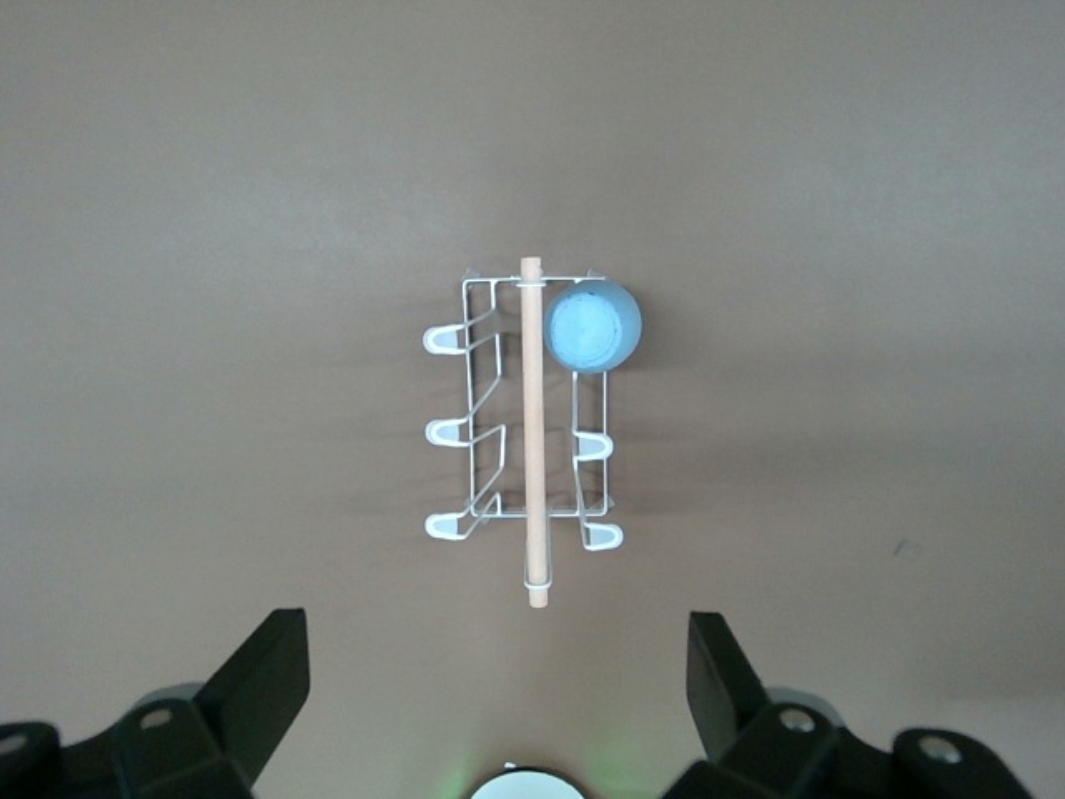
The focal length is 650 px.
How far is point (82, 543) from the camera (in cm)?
66.1
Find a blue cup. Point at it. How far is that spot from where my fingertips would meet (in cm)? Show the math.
Where the fingertips would meet: pixel (497, 650), depth ≈ 16.4 cm
Blue cup: pixel (593, 323), depth ≈ 44.5 cm
Forward = object depth - fingertip depth = 44.5 - 16.4 = 28.1 cm
Right of the fingertips ≈ 4.9 cm
Down from the fingertips ≈ -11.9 cm
Total distance = √(forward² + right² + down²) = √(28.1² + 4.9² + (-11.9)²) = 30.9 cm
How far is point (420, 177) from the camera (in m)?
0.585
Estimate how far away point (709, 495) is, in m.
0.636
